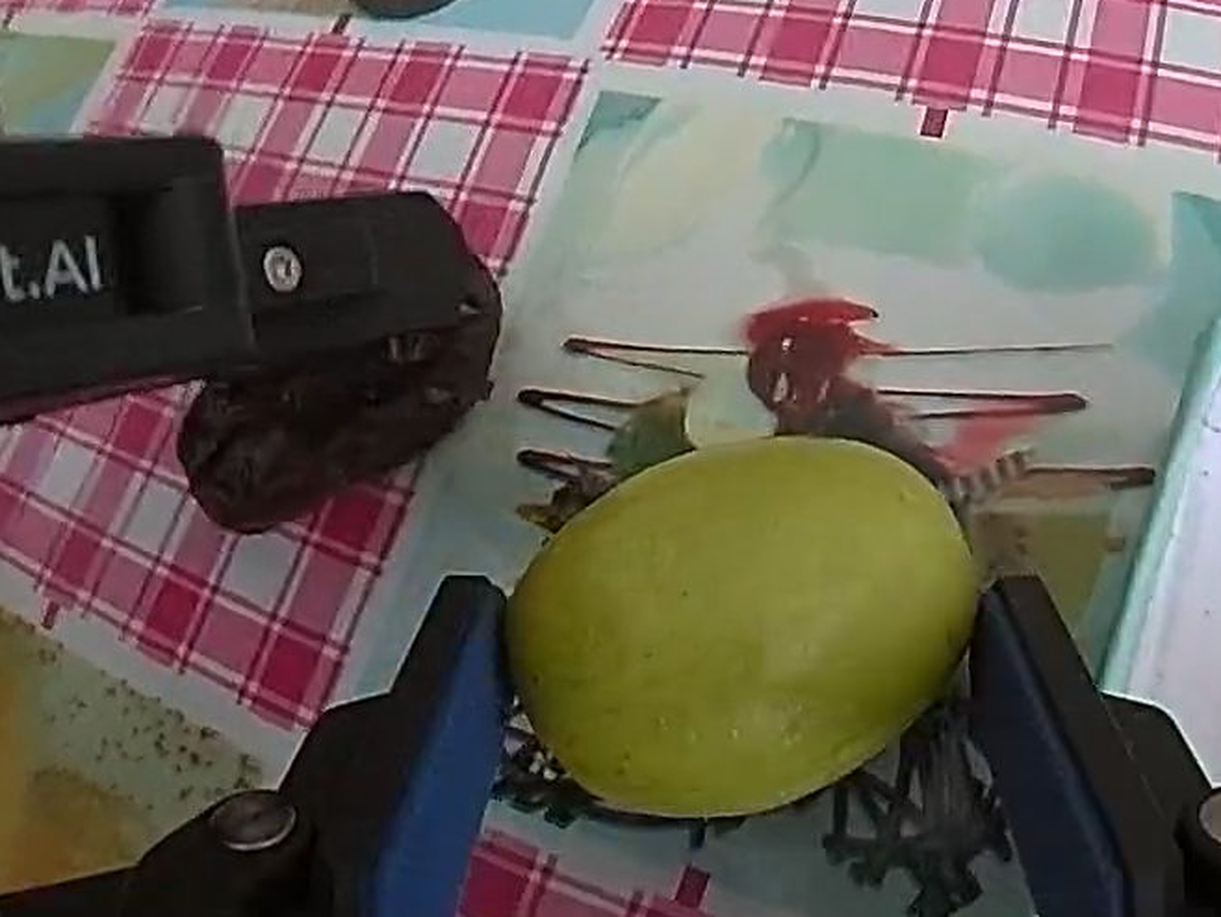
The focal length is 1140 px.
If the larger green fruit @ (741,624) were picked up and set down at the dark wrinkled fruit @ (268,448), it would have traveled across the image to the left.
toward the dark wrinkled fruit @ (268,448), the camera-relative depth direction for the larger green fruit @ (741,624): farther
